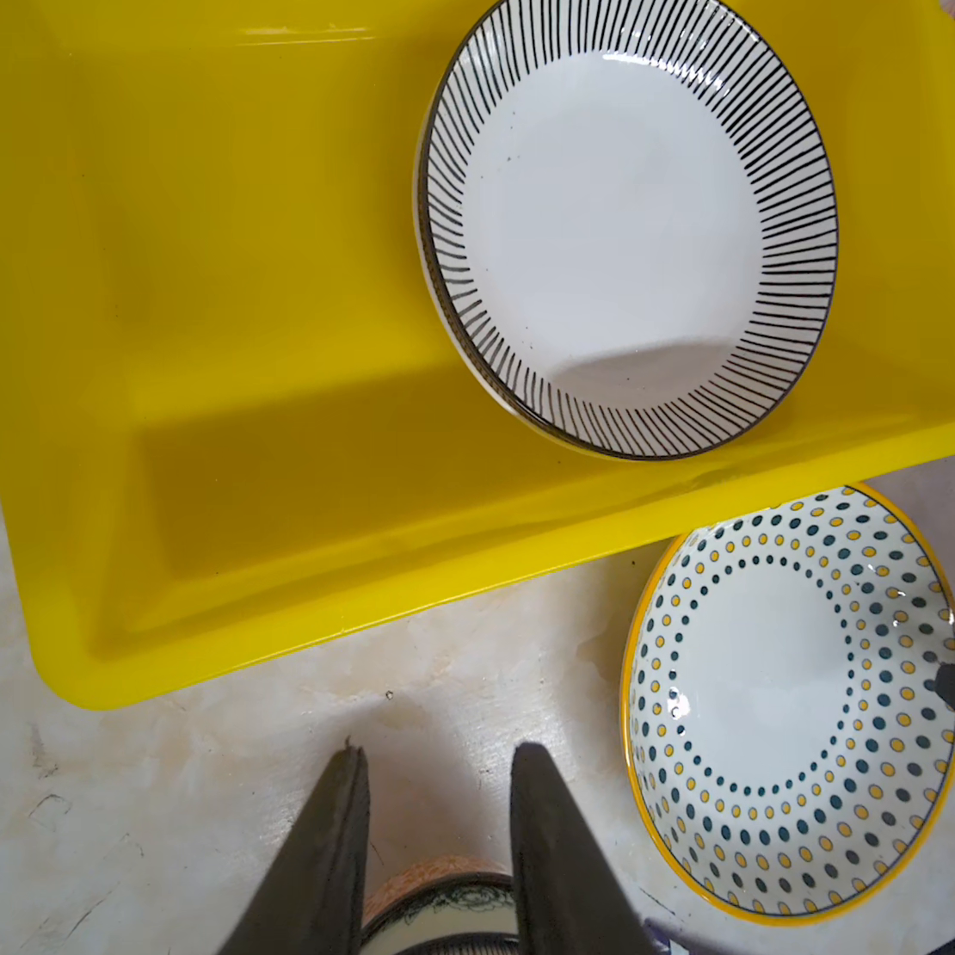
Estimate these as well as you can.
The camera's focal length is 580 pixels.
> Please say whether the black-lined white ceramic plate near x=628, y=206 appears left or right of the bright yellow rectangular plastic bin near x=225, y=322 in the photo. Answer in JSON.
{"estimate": "right"}
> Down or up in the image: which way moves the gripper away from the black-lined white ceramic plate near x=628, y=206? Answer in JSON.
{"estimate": "down"}
